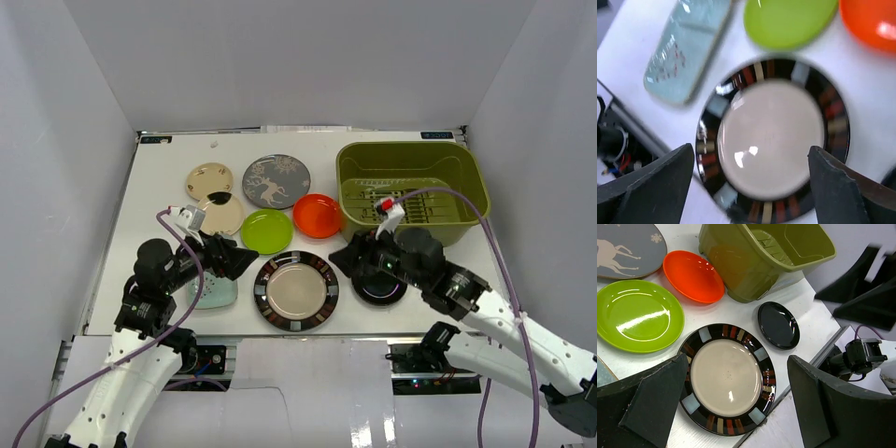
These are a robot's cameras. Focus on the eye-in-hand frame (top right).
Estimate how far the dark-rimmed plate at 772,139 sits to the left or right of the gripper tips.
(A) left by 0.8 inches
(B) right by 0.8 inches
(B)
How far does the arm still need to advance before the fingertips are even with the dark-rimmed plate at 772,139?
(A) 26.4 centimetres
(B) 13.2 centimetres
(B)
